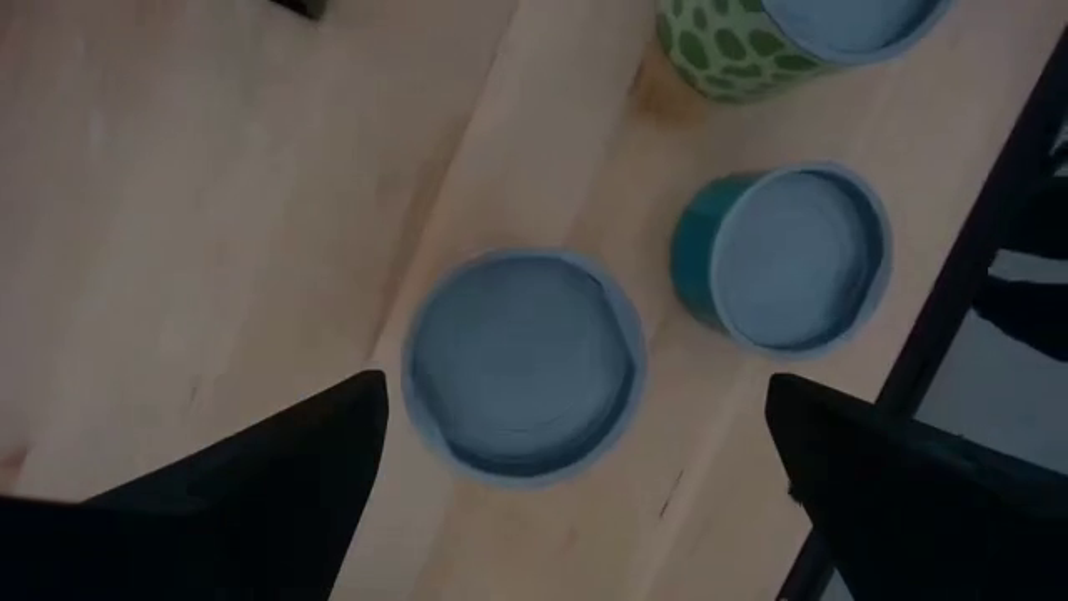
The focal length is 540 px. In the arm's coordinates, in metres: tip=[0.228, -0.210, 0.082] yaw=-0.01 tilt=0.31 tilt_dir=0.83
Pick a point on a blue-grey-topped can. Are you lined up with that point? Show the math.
Blue-grey-topped can: at (524, 361)
Spot straight below the gripper: (544, 357)
Gap right in the picture ≈ -0.005 m
Gap up in the picture ≈ -0.001 m
Picture right, in the arm's axes = (cos(yaw), sin(yaw)) = (cos(-0.01), sin(-0.01)) = (1.000, -0.010)
Picture up, in the arm's axes = (-sin(yaw), cos(yaw)) = (0.010, 1.000)
Move = gap right * picture right + gap up * picture up = -0.005 * (1.000, -0.010) + (-0.001) * (0.010, 1.000) = (-0.005, -0.001) m
Goal = tip + move = (0.228, -0.210) + (-0.005, -0.001) = (0.223, -0.211) m
Length of the move = sqrt((-0.005)^2 + (-0.001)^2) = 0.005 m
Lined up (within 0.02 m)? 0.005 < 0.02, so yes
